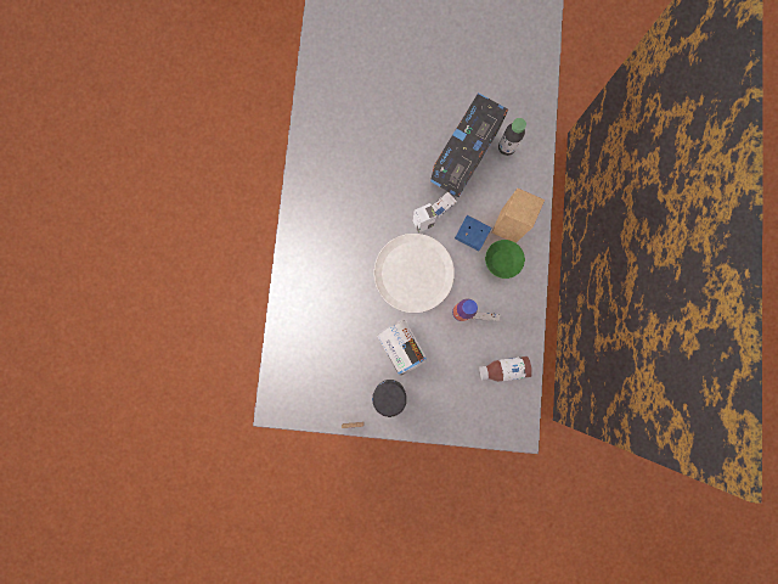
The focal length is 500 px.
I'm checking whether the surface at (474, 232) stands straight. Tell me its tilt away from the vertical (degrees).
89

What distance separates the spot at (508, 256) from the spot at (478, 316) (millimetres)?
169

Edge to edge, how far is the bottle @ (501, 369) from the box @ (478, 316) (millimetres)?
89

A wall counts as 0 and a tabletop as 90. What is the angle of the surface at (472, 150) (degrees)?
90

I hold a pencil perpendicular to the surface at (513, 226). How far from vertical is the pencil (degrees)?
90

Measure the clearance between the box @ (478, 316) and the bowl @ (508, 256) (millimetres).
83

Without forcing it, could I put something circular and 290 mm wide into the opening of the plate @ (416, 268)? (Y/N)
N.

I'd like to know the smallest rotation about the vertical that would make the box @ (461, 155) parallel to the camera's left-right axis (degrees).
59

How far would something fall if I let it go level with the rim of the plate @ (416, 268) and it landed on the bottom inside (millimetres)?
13

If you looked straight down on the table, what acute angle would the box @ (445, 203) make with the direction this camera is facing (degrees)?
52

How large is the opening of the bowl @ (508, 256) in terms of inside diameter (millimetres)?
91

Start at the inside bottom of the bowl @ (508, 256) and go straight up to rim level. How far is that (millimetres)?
26

